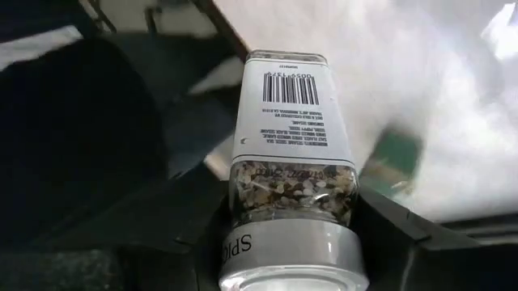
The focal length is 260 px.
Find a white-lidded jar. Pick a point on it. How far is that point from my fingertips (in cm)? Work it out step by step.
Where the fingertips would meet: at (285, 191), depth ≈ 10.9 cm
White-lidded jar: at (292, 250), depth ≈ 5.8 cm
Forward = object depth - fingertip depth = 5.8 - 10.9 = -5.1 cm
Right of the fingertips ≈ -0.3 cm
Down from the fingertips ≈ 0.4 cm
Distance = √(forward² + right² + down²) = √((-5.1)² + (-0.3)² + 0.4²) = 5.1 cm
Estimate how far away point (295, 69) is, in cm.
12.1
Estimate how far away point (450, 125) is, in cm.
25.4
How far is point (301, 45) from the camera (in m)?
0.303
